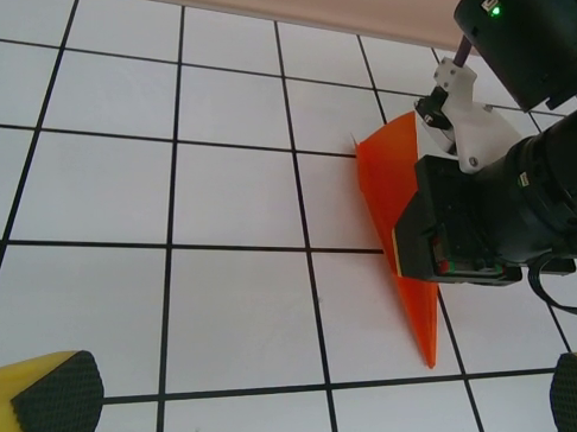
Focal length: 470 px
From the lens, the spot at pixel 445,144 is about 298mm away.
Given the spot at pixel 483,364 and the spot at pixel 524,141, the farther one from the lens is the spot at pixel 483,364.
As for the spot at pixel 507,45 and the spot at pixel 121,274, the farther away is the spot at pixel 121,274.
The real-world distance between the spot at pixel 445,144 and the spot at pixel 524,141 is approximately 70mm.
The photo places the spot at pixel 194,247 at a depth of 333mm.
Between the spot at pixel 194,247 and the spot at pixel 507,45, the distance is 232mm.
